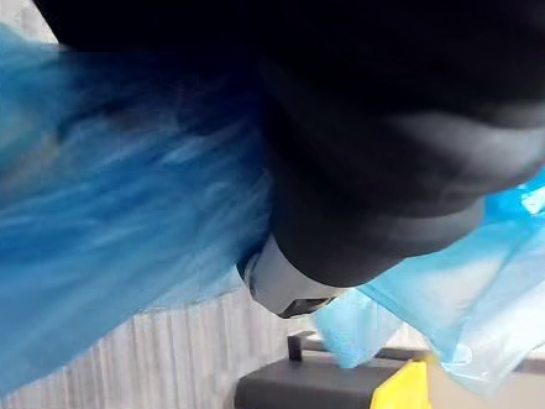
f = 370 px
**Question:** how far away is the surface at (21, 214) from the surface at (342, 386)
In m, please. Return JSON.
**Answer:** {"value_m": 0.839}

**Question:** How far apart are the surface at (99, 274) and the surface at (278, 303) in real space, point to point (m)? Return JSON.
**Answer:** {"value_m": 0.059}

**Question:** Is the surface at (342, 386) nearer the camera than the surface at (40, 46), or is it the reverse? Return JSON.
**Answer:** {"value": "surface at (40, 46)"}

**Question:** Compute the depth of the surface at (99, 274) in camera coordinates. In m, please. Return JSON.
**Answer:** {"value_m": 0.104}

